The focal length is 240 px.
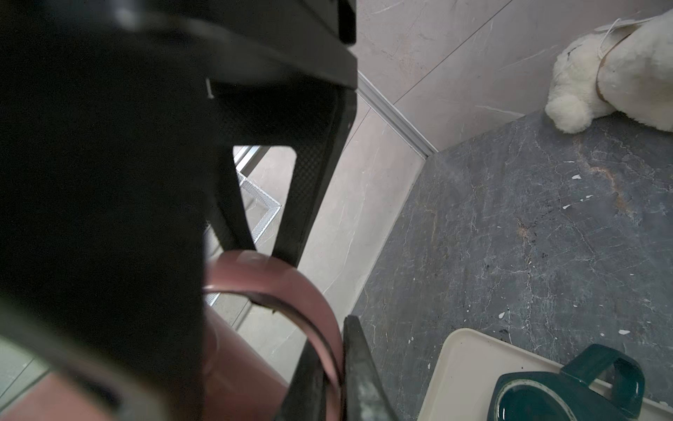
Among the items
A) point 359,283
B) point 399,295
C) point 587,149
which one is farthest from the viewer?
point 359,283

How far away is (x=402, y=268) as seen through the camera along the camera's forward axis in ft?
1.703

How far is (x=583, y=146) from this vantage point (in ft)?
1.120

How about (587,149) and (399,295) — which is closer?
(587,149)

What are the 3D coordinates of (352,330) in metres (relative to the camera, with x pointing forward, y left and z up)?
(0.087, -0.006, -0.045)

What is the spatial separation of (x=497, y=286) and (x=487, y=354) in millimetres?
86

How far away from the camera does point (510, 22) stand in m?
0.428

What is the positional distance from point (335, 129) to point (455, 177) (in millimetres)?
559

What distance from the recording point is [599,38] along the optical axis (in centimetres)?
30.4

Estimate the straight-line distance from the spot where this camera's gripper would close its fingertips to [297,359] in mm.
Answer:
557

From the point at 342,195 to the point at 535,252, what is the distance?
433mm

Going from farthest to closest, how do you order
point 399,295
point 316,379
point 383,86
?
1. point 383,86
2. point 399,295
3. point 316,379

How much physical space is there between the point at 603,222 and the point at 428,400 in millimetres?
290

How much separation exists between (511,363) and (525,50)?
50.3 centimetres

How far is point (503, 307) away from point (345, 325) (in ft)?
1.029

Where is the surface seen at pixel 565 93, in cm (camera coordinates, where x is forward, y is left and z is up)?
(33.8, -33.1, 14.4)

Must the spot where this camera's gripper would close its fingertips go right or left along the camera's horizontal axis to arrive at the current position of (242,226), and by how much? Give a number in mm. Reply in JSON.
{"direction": "left", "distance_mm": 38}

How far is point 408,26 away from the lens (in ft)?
1.712

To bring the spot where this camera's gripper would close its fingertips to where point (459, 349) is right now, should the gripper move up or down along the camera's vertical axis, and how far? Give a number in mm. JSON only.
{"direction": "down", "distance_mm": 136}

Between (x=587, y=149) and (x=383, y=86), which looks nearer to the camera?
(x=587, y=149)

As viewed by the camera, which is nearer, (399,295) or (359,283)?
(399,295)

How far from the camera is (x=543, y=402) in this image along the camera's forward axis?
0.144 metres

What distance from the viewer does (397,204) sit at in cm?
71.8

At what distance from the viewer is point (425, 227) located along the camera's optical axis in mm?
536

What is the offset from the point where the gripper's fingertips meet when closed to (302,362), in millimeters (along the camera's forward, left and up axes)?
(-22, 11, 3)

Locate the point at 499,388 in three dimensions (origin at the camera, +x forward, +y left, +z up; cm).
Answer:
(16.6, -11.5, -12.4)

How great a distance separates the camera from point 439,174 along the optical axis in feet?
2.039
